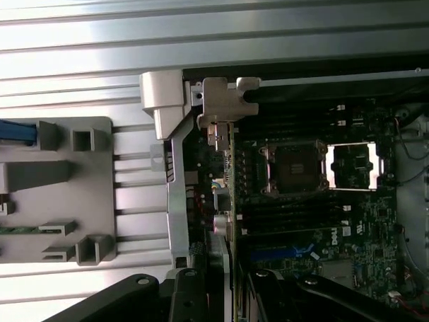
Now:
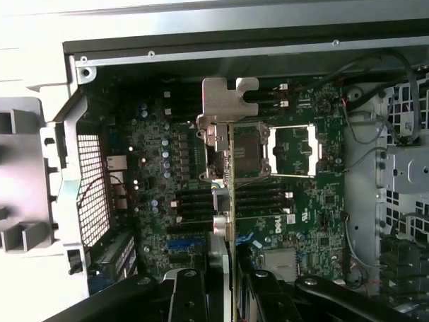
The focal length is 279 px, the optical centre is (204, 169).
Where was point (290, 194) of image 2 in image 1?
[348, 207]
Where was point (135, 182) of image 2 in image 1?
[202, 196]
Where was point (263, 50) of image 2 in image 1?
[354, 77]
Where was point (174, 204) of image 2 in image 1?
[240, 217]
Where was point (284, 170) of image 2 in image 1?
[340, 185]
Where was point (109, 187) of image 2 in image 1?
hidden
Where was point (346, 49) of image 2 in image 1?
[426, 75]
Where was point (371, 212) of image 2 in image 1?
[421, 225]
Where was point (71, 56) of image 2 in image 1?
[187, 82]
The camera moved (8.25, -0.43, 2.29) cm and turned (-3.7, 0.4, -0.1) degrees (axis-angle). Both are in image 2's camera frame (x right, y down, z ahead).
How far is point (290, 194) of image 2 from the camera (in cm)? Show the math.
In image 1: (348, 207)
Lens distortion: small
With the camera's turn undone = (348, 207) rotated by (3.7, -0.4, 0.1) degrees = (345, 189)
Disparity in x = 345 - 290 = 55 px
Pixels from centre = 345 - 204 = 141 px
Depth = (focal length × move right - pixels from centre × move ahead) / disparity = (279 × 8.25 - 141 × 2.29) / 55 = (2301.75 - 322.89) / 55 = 1978.86 / 55 = 36.0 cm
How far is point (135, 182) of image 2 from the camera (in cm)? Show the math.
In image 1: (202, 196)
Lens distortion: small
With the camera's turn undone = (202, 196) rotated by (3.7, -0.4, 0.1) degrees = (200, 178)
Disparity in x = 200 - 135 = 65 px
Pixels from centre = 200 - 204 = -4 px
Depth = (focal length × move right - pixels from centre × move ahead) / disparity = (279 × 8.25 - (-4) × 2.29) / 65 = (2301.75 - (-9.16)) / 65 = 2310.91 / 65 = 35.6 cm
